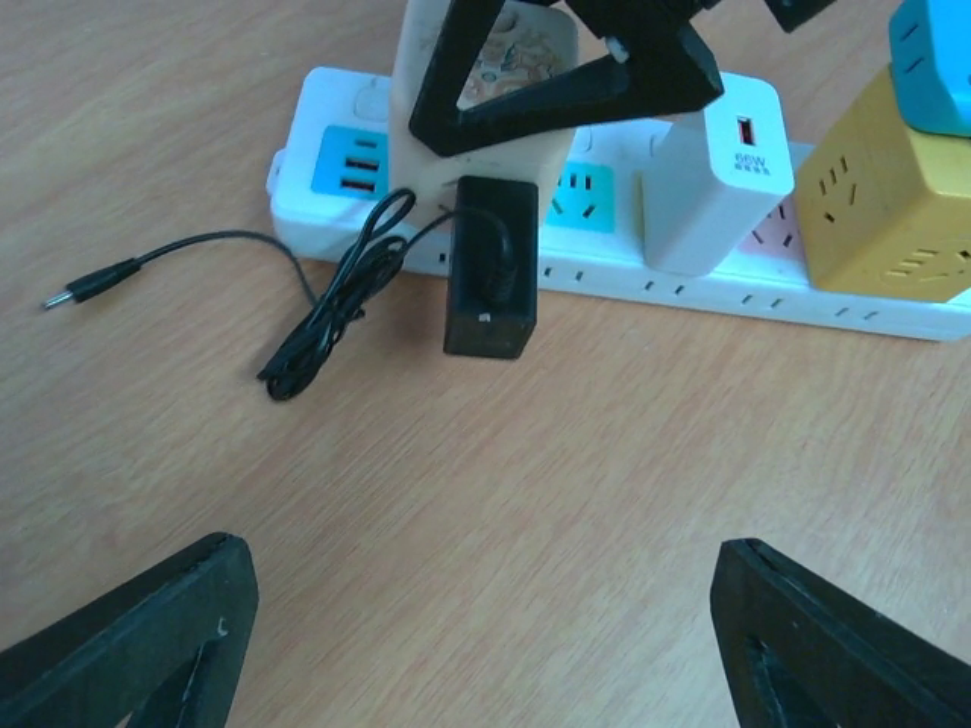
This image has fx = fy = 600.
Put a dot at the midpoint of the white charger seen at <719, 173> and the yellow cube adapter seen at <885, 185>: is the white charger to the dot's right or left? Left
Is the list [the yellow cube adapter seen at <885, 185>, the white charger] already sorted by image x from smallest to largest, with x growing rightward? No
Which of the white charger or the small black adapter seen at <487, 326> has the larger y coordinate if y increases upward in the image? The white charger
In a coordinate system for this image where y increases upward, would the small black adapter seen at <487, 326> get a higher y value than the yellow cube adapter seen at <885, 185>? No
